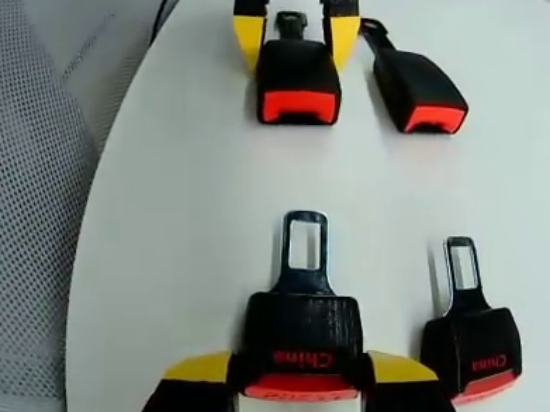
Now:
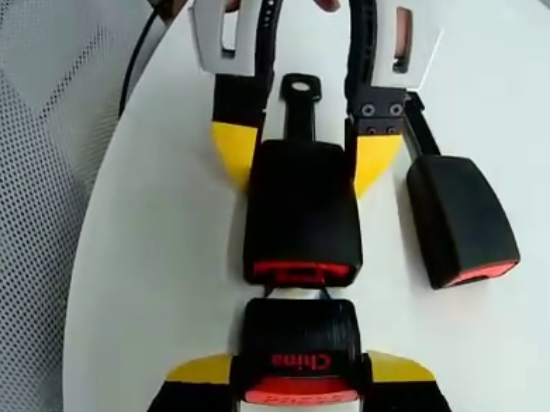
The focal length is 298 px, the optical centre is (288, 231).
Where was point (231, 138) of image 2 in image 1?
[246, 26]
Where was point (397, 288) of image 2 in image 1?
[370, 132]
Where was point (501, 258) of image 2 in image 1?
[449, 105]
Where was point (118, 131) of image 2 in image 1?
[152, 52]
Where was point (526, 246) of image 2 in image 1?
[485, 127]
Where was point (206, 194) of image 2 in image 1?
[223, 79]
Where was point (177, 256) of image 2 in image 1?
[201, 112]
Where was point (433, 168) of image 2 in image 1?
[393, 55]
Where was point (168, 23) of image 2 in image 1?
out of view
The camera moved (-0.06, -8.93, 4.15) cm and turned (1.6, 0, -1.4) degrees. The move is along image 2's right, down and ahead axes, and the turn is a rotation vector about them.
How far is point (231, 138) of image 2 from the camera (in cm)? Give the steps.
In image 1: (246, 26)
Lens distortion: too large to triangulate
Depth by eye ≈ 12.8 cm
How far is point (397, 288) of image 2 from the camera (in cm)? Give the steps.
In image 1: (370, 132)
Lens distortion: too large to triangulate
Depth by eye ≈ 14.5 cm
